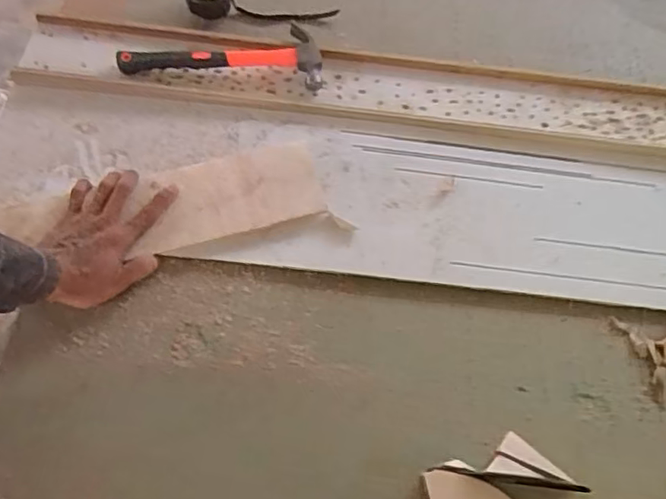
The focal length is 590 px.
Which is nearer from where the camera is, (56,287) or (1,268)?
(1,268)

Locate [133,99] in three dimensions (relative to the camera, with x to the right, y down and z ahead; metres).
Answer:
(-0.258, -0.193, 0.744)

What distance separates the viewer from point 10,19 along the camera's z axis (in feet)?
5.87

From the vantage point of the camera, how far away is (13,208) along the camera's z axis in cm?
65.3

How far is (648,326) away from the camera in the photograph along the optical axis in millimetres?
669

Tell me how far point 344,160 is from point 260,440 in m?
0.35

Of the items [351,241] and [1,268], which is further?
[351,241]

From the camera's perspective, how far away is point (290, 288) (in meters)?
0.66

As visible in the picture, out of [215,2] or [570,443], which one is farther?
[215,2]

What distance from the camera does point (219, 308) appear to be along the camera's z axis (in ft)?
2.09

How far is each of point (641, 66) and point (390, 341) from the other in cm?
60.1

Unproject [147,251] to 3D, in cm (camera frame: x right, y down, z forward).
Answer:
(-20.7, 0.2, 64.4)

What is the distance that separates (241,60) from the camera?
2.534 feet

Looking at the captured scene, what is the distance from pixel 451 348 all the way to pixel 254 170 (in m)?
0.31

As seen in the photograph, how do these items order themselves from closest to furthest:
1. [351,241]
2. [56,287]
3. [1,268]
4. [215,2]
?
[1,268]
[56,287]
[351,241]
[215,2]

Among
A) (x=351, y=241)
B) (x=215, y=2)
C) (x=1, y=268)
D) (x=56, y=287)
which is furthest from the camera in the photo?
(x=215, y=2)

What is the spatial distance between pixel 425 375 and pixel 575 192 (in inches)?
12.07

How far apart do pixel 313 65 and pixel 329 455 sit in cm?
48.8

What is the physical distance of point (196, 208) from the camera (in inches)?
26.42

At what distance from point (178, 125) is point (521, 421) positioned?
528 millimetres

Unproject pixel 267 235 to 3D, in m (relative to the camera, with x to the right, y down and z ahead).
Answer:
(-0.076, -0.016, 0.670)

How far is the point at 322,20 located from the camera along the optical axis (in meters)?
0.86

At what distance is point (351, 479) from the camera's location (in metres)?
0.57
